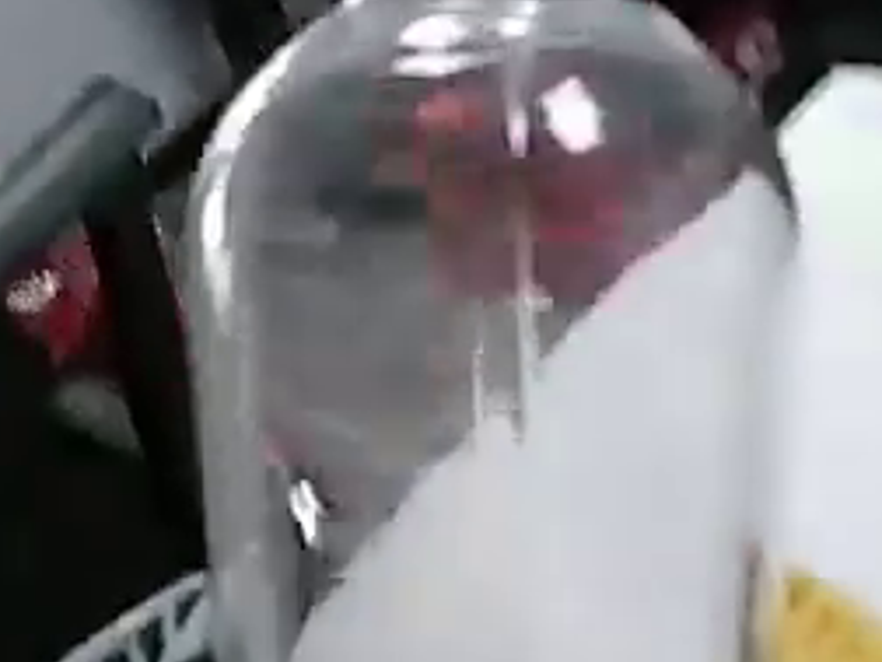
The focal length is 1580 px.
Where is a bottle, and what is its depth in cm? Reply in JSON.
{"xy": [491, 236], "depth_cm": 10.4}
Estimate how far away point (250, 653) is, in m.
0.12
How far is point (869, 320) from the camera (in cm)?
66.1
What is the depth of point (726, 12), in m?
2.04
